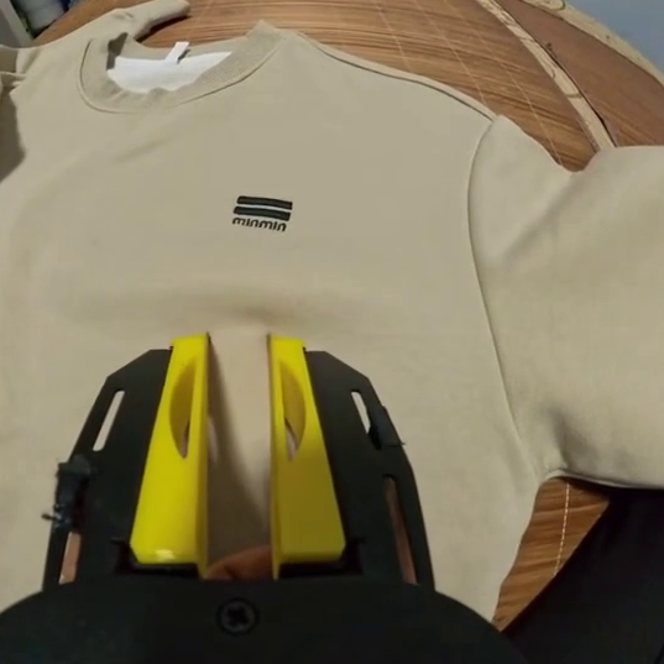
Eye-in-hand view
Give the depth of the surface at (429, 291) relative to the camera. 0.198m.
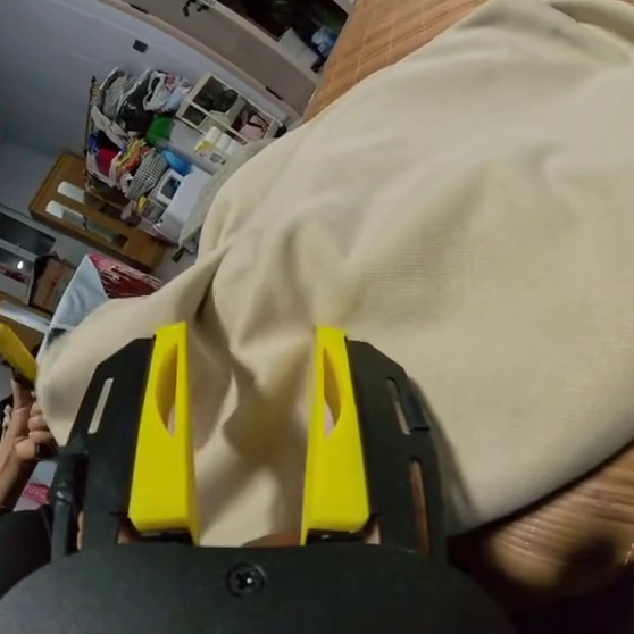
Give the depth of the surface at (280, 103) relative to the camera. 2.339m.
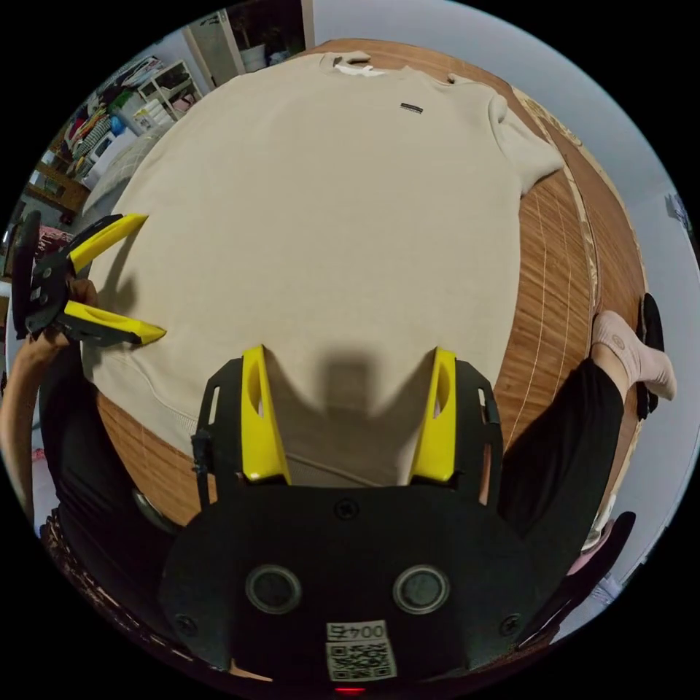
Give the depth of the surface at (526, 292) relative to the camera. 0.193m.
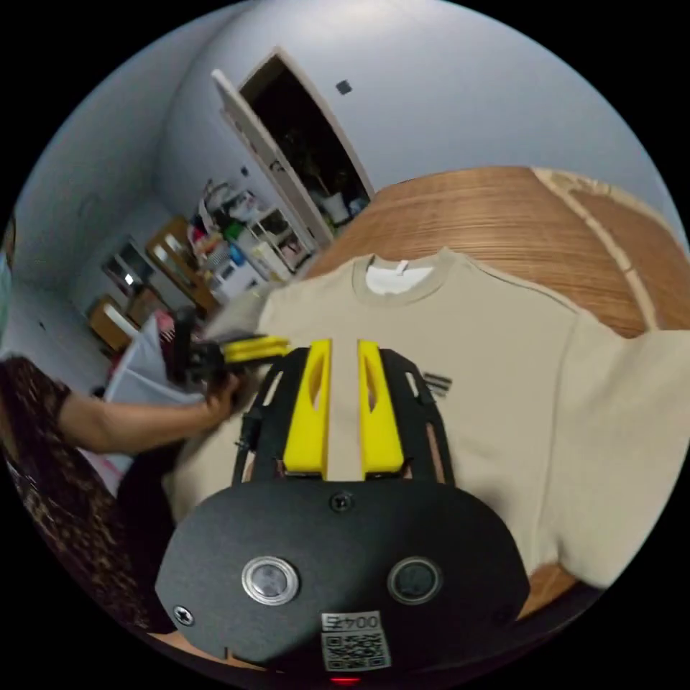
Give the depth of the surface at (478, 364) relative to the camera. 0.203m.
